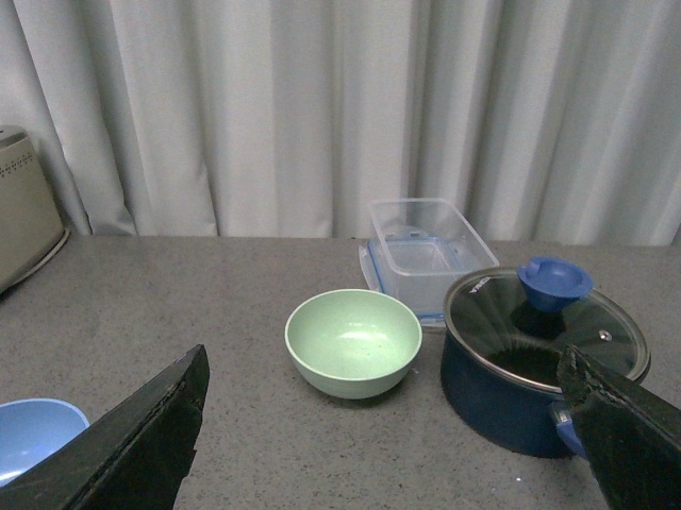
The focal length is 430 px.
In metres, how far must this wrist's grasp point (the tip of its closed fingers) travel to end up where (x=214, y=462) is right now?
0.320

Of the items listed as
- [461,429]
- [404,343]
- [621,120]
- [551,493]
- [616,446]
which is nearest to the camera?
[616,446]

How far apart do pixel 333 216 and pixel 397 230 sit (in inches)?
4.28

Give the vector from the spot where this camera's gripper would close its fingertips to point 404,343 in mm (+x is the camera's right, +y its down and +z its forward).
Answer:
(59, 64, 341)

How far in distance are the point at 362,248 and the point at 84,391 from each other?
0.411m

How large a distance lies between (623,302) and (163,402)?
25.42 inches

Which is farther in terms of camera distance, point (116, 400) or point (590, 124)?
point (590, 124)

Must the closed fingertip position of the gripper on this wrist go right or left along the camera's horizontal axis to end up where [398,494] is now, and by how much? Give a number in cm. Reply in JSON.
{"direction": "right", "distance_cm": 3.8}

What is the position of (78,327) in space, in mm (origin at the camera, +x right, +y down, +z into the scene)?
(-322, 83, 515)

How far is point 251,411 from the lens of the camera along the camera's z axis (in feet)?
1.330

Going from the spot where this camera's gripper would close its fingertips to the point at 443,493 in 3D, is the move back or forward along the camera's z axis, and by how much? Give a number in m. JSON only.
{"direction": "forward", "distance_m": 0.238}

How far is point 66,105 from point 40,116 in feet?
0.210

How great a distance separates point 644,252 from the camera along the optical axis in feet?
2.275

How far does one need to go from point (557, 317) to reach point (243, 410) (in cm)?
30.4

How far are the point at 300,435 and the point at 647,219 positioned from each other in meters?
0.674

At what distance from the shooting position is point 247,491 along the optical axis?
0.337 m

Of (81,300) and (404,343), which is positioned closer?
(404,343)

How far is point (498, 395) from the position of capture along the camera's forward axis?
346mm

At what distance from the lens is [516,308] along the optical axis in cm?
39.1

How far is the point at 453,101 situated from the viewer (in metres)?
0.615

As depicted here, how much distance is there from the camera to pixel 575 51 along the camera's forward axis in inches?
22.95

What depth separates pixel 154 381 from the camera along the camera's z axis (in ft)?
0.281

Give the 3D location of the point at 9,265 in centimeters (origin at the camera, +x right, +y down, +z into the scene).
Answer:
(-44.8, 0.6, 56.6)

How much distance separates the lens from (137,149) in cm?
65.1

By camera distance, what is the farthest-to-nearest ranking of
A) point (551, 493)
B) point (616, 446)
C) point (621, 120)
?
point (621, 120) → point (551, 493) → point (616, 446)

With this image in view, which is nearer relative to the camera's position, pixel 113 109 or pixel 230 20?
pixel 230 20

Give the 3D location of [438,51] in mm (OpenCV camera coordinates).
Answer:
(138, -296, 595)
